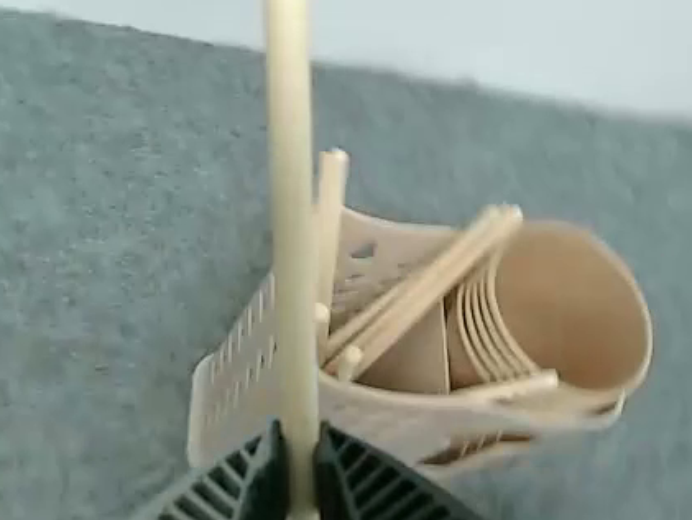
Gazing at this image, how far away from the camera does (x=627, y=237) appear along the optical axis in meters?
0.57

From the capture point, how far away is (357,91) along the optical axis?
552 mm

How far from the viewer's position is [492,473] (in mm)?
447

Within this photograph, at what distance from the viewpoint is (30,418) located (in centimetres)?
36.1

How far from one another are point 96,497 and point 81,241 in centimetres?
13.9

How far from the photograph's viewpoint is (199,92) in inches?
19.05

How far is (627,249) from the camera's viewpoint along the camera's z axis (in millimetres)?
568

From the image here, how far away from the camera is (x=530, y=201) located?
56.1cm

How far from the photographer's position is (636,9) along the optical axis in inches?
23.08

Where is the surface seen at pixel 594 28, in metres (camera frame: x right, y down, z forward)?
(0.194, -0.180, 0.597)

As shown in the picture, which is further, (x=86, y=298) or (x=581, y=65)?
(x=581, y=65)

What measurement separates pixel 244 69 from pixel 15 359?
0.785 ft

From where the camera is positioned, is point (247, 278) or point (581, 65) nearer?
point (247, 278)

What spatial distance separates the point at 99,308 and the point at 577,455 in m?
0.30

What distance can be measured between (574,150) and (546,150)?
1.10 inches

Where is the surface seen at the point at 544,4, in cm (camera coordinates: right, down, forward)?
(14.7, -18.8, 56.4)

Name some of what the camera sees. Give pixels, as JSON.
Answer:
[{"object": "held chopstick", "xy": [285, 160]}]
